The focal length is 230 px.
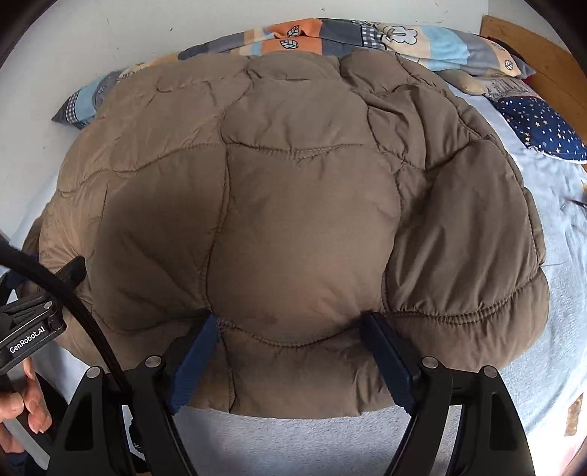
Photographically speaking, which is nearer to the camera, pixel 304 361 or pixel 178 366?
pixel 178 366

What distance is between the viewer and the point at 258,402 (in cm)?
8.4

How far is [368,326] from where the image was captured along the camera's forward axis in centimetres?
9.2

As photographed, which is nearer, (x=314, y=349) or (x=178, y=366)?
(x=178, y=366)

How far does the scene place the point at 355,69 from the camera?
13.7 cm

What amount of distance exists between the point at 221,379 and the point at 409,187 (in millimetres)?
138

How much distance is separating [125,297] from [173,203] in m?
0.055

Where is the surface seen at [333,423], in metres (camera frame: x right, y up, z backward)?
(0.025, -0.111, -0.102)

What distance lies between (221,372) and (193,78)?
18.9 centimetres

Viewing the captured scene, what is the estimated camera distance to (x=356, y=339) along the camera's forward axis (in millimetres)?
96

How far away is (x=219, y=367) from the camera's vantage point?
0.088m

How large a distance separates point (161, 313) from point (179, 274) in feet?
0.071

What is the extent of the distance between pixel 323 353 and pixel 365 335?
21mm

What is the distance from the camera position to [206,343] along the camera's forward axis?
0.080 meters

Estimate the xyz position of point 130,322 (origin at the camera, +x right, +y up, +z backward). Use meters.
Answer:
(-0.084, -0.042, -0.088)

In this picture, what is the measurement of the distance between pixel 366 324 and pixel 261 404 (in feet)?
0.204

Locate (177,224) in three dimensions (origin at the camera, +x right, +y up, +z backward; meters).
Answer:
(-0.054, 0.007, -0.098)

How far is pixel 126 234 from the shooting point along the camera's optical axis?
97mm

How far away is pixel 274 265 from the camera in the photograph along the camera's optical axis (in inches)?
3.65

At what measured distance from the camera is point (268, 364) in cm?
9.0
